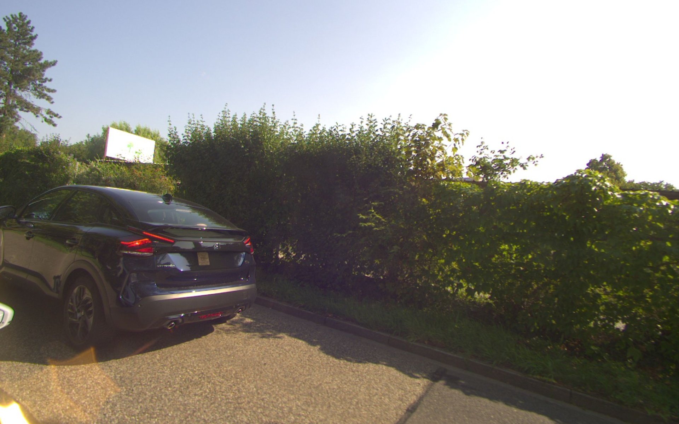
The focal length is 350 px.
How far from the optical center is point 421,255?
558 cm

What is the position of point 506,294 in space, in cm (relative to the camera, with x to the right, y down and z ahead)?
(234, 100, 494)

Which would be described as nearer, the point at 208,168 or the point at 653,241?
the point at 653,241

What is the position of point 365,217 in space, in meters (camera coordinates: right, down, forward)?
(0.43, -0.06, 6.06)

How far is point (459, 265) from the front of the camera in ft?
17.3

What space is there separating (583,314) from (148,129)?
55412 millimetres

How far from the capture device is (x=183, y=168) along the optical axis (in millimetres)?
8475

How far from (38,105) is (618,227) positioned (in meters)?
53.3

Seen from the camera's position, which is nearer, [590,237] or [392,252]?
[590,237]

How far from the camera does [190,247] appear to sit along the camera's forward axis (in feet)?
10.2

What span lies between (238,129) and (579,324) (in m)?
6.56

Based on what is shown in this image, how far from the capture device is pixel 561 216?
4938mm

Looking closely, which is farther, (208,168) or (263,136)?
(208,168)

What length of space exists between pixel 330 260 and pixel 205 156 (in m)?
4.04

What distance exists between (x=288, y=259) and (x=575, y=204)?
4.89 metres

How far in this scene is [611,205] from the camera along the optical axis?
15.0ft

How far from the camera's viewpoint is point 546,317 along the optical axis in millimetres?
4677

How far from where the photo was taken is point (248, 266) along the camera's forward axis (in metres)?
3.72

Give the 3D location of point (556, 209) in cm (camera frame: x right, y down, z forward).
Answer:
(282, -15, 456)

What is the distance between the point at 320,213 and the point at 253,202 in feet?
5.50

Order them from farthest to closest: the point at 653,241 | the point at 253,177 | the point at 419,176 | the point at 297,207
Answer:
the point at 253,177
the point at 297,207
the point at 419,176
the point at 653,241

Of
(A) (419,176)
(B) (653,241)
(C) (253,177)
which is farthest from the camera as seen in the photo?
(C) (253,177)

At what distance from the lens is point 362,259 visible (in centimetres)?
597
